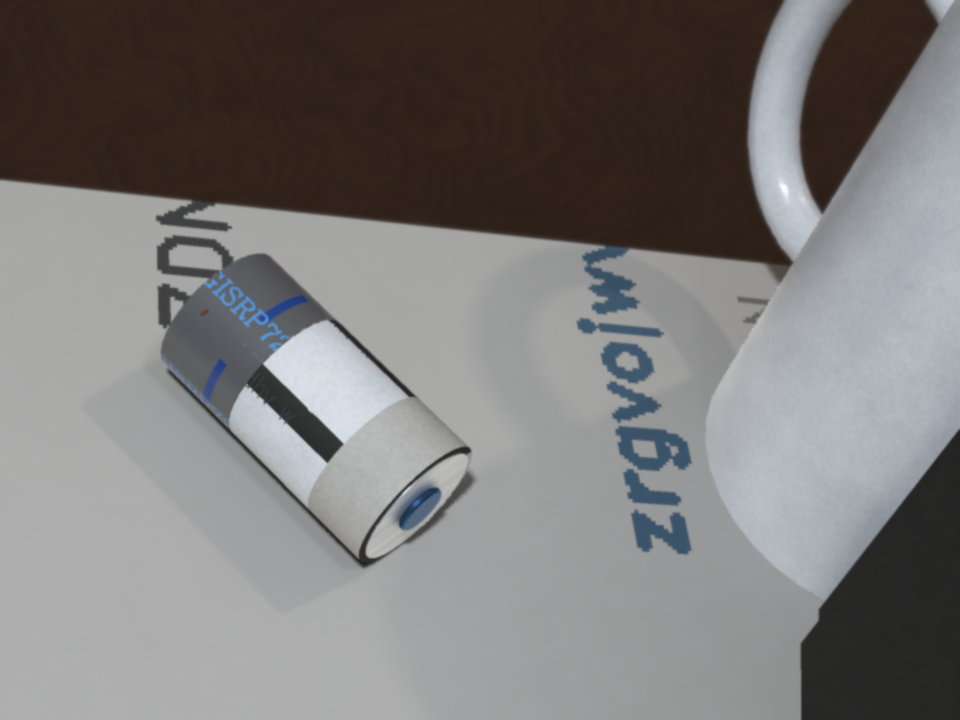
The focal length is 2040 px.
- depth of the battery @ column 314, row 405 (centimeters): 33
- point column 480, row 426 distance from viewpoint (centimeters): 37
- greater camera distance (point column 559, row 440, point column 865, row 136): point column 865, row 136
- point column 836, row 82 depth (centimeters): 71
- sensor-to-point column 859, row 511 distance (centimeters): 35
